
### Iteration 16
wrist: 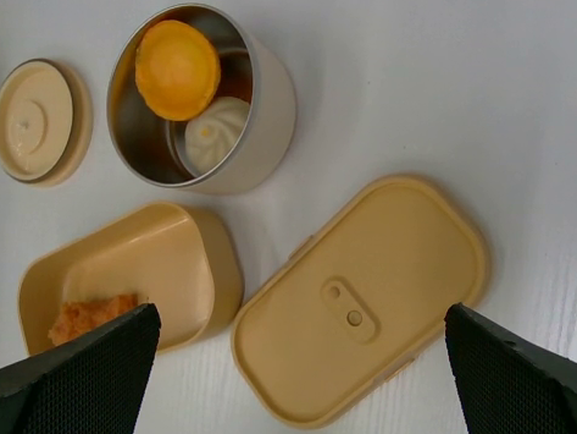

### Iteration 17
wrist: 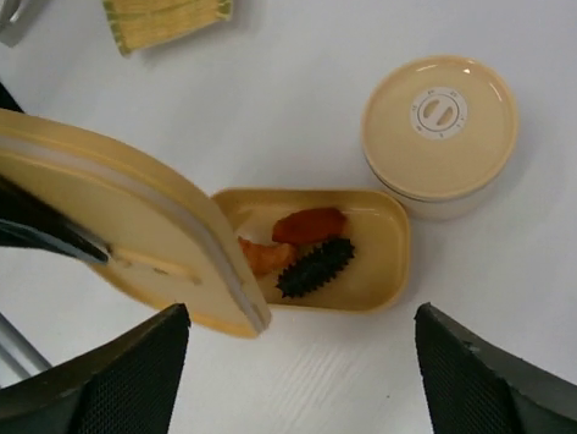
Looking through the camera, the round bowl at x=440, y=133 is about 35.8 cm away.
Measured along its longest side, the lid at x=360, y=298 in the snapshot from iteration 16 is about 18.5 cm.
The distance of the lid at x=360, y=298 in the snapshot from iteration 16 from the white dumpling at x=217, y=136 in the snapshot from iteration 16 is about 14.0 cm.
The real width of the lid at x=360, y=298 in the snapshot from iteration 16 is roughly 10.1 cm.
